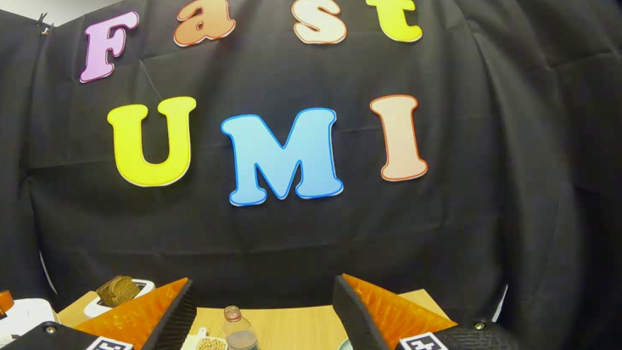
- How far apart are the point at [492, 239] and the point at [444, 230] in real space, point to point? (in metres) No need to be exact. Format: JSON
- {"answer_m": 0.23}
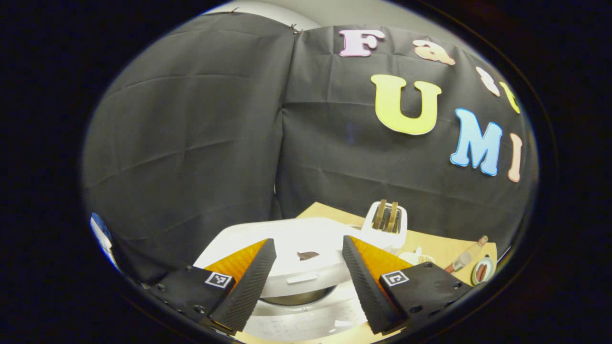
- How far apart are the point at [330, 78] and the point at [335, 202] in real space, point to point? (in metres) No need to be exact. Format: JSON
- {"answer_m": 0.78}
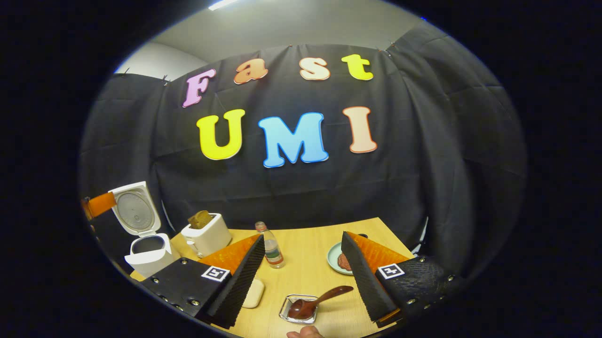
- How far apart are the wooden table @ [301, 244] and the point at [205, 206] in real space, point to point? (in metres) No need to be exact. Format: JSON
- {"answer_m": 0.67}
